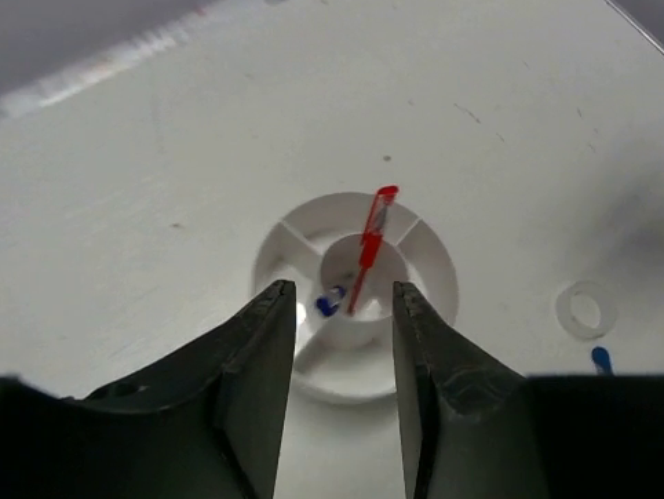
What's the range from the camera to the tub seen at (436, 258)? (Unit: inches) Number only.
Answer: 16
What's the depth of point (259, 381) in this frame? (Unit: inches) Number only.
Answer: 4
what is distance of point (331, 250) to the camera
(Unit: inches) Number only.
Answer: 14
